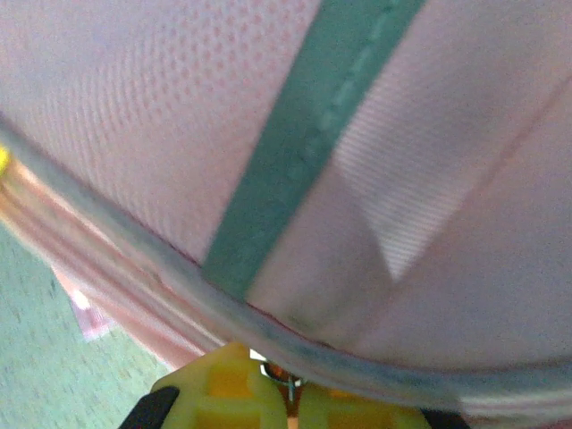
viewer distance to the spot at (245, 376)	70 mm
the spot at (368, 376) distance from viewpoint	66 mm
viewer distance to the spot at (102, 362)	218 mm
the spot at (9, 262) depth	242 mm
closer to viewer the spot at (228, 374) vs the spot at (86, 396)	the spot at (228, 374)
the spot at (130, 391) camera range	212 mm
